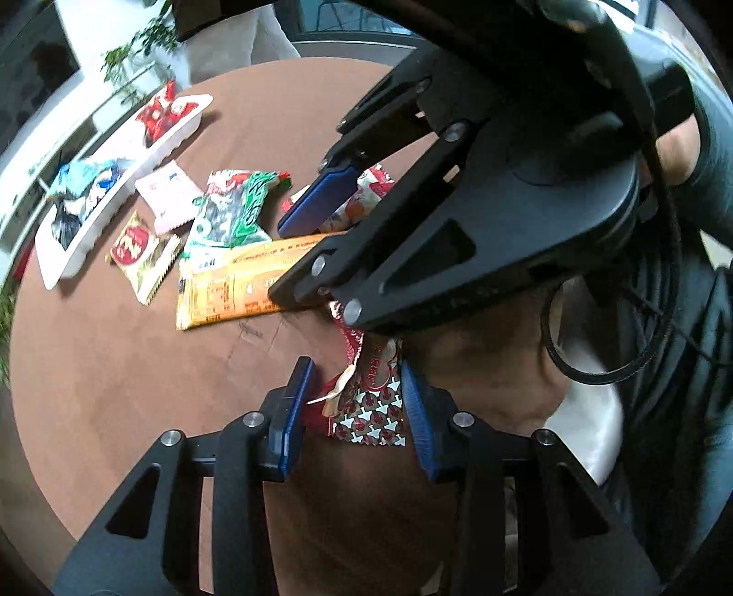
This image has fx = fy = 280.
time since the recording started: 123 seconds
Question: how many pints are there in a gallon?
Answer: there are 8 pints in a gallon.

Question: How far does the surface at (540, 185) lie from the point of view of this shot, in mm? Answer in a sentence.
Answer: From where the picture was taken, the surface at (540, 185) is about 41 mm away.

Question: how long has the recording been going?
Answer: 123 seconds

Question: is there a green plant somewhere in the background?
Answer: yes, near the top left

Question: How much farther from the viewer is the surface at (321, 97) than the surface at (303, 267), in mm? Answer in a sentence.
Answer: From the camera, the surface at (321, 97) is more distant than the surface at (303, 267) by 147 mm.

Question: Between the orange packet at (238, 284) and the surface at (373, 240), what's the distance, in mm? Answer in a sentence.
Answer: Taking depth into account, the orange packet at (238, 284) and the surface at (373, 240) are 103 mm apart.

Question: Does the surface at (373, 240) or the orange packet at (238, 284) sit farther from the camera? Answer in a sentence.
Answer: Between the surface at (373, 240) and the orange packet at (238, 284), the greater distance from the camera belongs to the orange packet at (238, 284).

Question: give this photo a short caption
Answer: grippers handling snacks on a round table

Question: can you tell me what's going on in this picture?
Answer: black grippers with blue-tipped jaws are handling a small patterned wrapper over a round brown table scattered with snack packets and a white tray.

